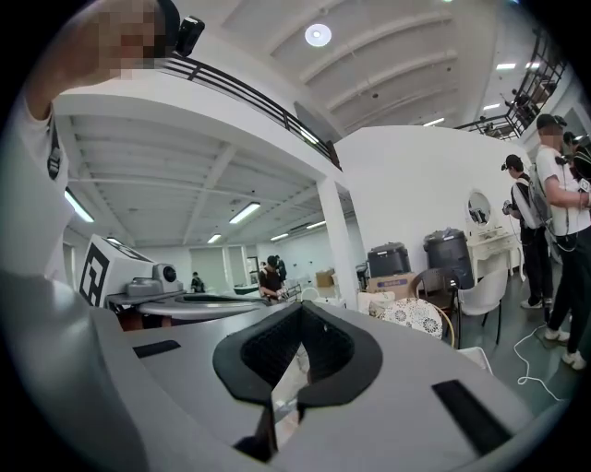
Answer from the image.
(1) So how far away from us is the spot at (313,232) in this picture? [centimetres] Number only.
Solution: 552.4
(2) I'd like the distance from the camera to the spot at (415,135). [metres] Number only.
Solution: 1.842
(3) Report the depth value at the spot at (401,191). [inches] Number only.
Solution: 83.6
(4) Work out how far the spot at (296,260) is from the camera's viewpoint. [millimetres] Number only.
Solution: 5513
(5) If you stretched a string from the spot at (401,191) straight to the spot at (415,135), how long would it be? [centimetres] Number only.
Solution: 119.9
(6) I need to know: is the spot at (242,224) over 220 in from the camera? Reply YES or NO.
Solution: NO
